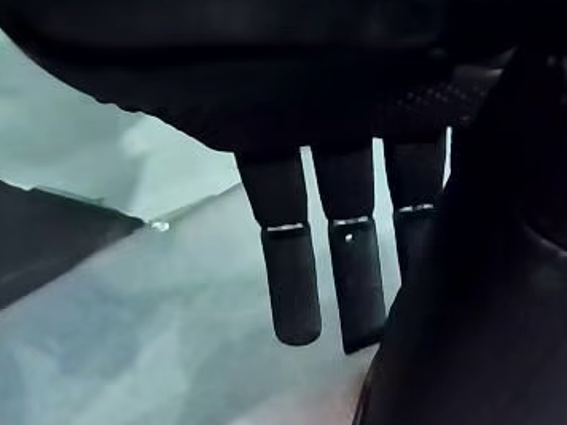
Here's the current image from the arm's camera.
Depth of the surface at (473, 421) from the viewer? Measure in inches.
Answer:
It's about 2.5 in away.
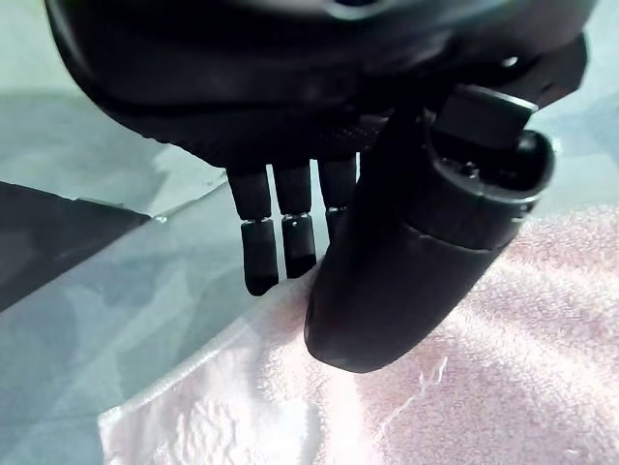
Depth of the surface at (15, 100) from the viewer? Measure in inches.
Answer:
It's about 4.6 in away.
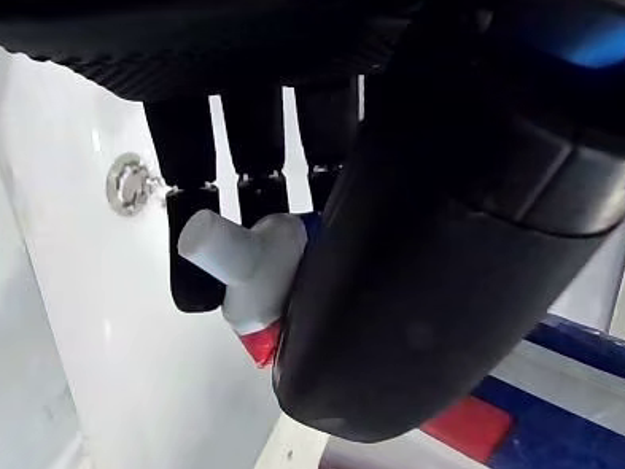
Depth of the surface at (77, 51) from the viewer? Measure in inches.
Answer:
It's about 2.6 in away.
